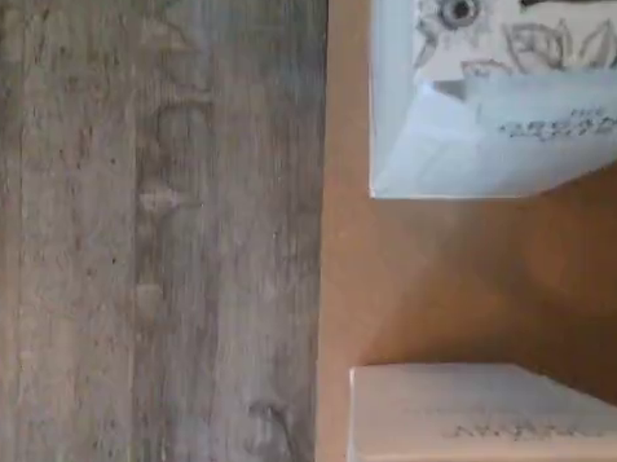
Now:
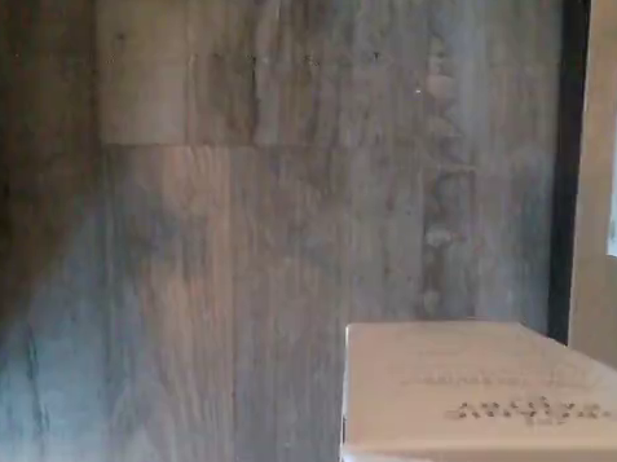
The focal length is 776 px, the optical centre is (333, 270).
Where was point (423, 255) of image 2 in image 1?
[135, 227]
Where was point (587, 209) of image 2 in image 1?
[338, 124]
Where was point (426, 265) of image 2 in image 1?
[139, 243]
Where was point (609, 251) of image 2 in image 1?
[370, 189]
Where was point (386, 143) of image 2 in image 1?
[75, 57]
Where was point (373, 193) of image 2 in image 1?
[56, 132]
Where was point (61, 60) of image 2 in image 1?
out of view
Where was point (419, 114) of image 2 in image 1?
[125, 15]
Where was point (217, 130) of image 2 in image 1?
out of view
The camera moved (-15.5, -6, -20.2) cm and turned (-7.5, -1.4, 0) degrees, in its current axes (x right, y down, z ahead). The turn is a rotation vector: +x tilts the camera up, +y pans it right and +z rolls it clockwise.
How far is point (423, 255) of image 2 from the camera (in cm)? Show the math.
In image 1: (135, 227)
Lens distortion: small
With the camera's turn undone = (135, 227) rotated by (7.5, 1.4, 0) degrees = (152, 124)
Shift in x = 152 - 423 = -271 px
Pixels from centre = 152 - 333 = -181 px
Depth = (focal length * move right - pixels from centre * move ahead) / shift = (776 * (-15.5) - (-181) * (-20.2)) / (-271) = (-12028 - 3656.2) / (-271) = -15684.2 / (-271) = 57.9 cm
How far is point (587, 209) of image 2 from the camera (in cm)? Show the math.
In image 1: (338, 124)
Lens distortion: small
With the camera's turn undone = (338, 124) rotated by (7.5, 1.4, 0) degrees = (357, 15)
Shift in x = 357 - 587 = -230 px
Pixels from centre = 357 - 333 = 24 px
Depth = (focal length * move right - pixels from centre * move ahead) / shift = (776 * (-15.5) - 24 * (-20.2)) / (-230) = (-12028 - (-484.8)) / (-230) = -11543.2 / (-230) = 50.2 cm
